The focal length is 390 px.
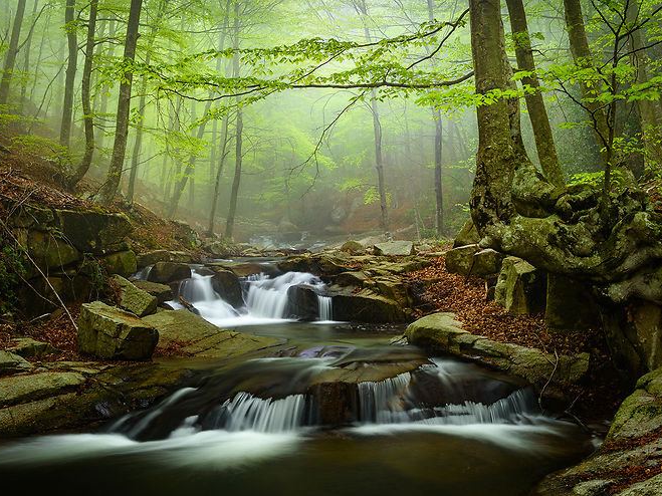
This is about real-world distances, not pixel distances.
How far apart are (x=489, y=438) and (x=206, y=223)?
29.2 metres

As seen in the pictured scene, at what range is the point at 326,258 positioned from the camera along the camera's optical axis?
12.8 meters

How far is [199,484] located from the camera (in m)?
3.57

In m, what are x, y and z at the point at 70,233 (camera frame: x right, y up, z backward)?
(-5.01, 0.28, -7.43)

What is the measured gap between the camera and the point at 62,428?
171 inches

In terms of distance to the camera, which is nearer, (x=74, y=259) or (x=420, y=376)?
(x=420, y=376)

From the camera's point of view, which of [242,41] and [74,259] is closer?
[74,259]

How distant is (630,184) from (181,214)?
93.1 feet

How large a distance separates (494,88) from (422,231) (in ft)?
59.3

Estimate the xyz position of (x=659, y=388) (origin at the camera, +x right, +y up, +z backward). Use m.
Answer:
(2.95, -1.26, -3.54)

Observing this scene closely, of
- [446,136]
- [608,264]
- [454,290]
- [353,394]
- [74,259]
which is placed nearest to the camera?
[608,264]

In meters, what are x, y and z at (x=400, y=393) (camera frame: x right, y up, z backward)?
(0.92, -1.93, -5.18)

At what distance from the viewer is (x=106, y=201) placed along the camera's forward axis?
10.3 m

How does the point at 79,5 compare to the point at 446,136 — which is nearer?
the point at 79,5

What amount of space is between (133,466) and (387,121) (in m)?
27.7

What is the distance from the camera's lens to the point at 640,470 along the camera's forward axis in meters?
2.57

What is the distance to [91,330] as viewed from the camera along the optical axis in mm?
5715

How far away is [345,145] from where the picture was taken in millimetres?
35429

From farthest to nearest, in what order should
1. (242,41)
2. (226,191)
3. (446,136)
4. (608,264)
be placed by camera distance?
(226,191)
(446,136)
(242,41)
(608,264)

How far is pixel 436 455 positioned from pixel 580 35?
792 centimetres

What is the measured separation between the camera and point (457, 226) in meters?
21.5

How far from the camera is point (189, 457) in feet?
13.5

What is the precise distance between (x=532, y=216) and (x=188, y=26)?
84.9ft
